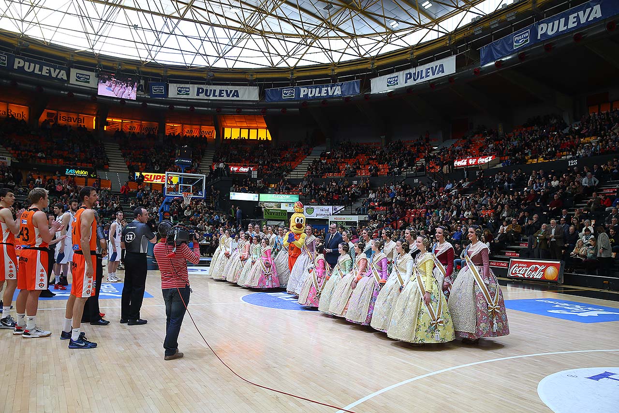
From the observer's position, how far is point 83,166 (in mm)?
29312

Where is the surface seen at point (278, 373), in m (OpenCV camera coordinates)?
(-0.34, 1.83, 4.74)

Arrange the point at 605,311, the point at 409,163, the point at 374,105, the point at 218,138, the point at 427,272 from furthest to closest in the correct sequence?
the point at 218,138, the point at 374,105, the point at 409,163, the point at 605,311, the point at 427,272

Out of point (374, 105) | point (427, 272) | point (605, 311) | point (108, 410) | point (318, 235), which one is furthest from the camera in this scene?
point (374, 105)

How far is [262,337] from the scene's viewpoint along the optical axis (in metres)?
6.38

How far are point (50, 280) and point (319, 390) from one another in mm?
9031

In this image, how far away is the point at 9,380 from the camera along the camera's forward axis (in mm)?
4164

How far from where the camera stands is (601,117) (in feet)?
62.3

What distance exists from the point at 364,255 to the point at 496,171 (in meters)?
15.4

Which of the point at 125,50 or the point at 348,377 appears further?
the point at 125,50

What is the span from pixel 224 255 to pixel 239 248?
2.33ft

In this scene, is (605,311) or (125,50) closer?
(605,311)

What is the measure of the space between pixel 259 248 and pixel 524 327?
21.9ft

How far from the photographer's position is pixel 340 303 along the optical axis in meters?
7.61

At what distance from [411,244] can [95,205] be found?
2109 cm

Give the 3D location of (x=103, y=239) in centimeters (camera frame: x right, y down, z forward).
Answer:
(-345, 55, 721)

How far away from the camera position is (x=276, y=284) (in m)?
11.3

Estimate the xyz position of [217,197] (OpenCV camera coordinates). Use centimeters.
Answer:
(-602, -57, 2828)

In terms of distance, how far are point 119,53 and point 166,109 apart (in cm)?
526

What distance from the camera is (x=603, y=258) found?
12430 millimetres

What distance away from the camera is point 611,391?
4289mm

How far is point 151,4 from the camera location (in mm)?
24172

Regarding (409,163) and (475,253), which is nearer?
(475,253)
